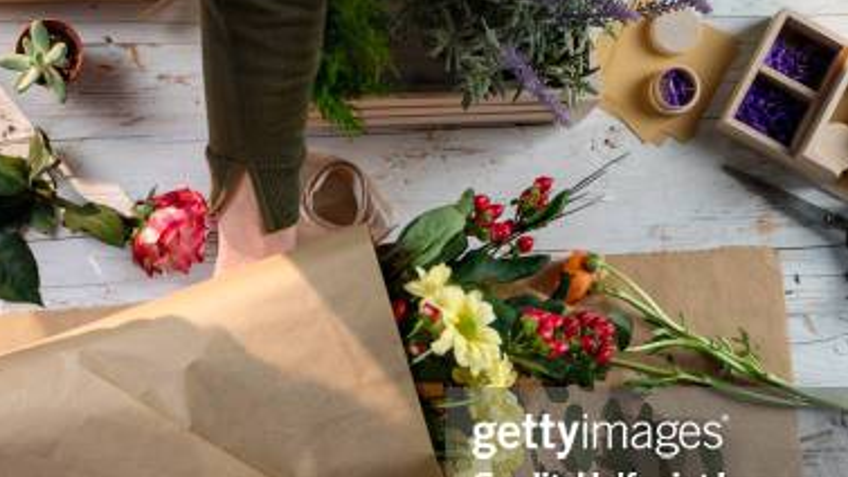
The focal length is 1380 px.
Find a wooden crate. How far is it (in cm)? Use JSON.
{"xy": [450, 111], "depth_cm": 117.7}
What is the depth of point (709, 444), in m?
1.160
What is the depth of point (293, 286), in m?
0.887
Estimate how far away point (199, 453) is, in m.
0.865
